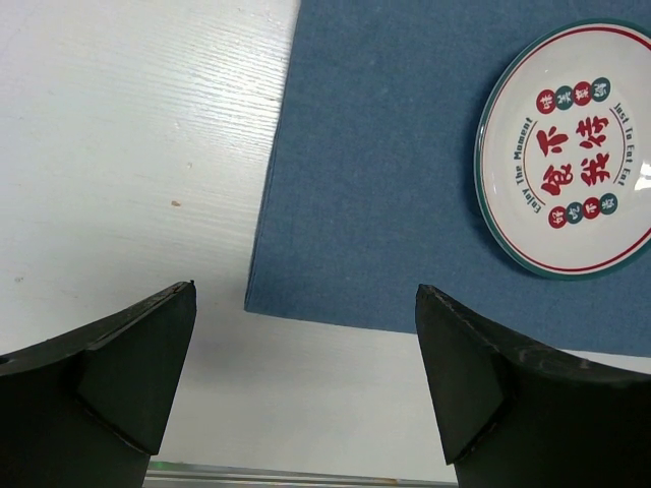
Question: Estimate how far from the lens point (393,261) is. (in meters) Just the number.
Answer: 0.318

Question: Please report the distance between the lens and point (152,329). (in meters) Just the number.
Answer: 0.113

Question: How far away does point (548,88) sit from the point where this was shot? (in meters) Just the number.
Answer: 0.311

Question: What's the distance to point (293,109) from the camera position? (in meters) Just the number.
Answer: 0.284

